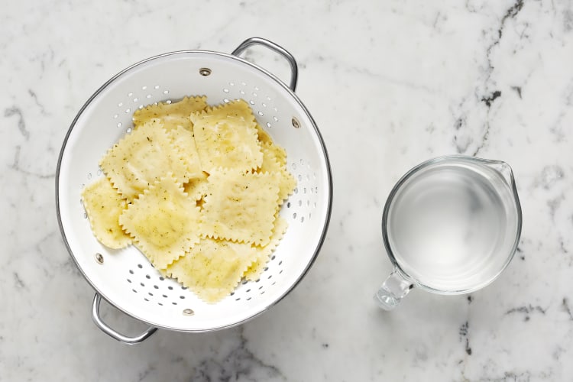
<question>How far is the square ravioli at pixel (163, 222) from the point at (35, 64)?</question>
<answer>Roughly 19.6 cm</answer>
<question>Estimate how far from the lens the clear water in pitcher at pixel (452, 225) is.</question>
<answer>Roughly 83.3 cm</answer>
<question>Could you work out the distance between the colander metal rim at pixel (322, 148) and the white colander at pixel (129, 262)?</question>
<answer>Roughly 20.1 cm</answer>
